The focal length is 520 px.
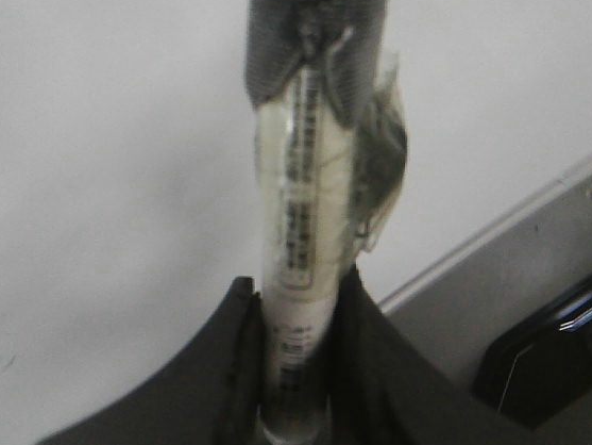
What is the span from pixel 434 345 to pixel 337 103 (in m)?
0.996

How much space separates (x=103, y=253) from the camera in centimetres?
22.1

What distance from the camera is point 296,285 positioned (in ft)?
0.320

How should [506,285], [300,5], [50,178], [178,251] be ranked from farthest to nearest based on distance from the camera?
1. [506,285]
2. [178,251]
3. [50,178]
4. [300,5]

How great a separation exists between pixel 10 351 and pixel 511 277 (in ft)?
3.050

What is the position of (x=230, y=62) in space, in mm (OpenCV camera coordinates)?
(-24, -58, 188)

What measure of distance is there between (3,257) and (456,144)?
8.36 inches

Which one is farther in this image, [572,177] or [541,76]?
[572,177]

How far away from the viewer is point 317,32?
76mm

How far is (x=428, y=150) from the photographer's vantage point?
0.265 metres

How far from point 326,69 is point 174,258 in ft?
0.578

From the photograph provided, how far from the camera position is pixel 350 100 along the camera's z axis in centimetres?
8.3

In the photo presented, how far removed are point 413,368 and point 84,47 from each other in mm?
142

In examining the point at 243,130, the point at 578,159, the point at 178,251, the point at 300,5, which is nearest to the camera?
the point at 300,5

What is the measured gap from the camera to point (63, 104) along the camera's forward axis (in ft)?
0.569

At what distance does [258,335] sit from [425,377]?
0.120 ft

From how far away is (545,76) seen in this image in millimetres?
257

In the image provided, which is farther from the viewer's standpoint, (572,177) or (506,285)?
(506,285)

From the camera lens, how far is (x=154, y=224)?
8.75 inches

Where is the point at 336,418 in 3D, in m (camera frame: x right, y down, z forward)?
(0.008, 0.037, 0.102)

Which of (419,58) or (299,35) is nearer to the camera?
(299,35)

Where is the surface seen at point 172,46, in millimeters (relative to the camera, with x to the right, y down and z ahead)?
(-42, -60, 176)

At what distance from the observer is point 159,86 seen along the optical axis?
0.602 feet
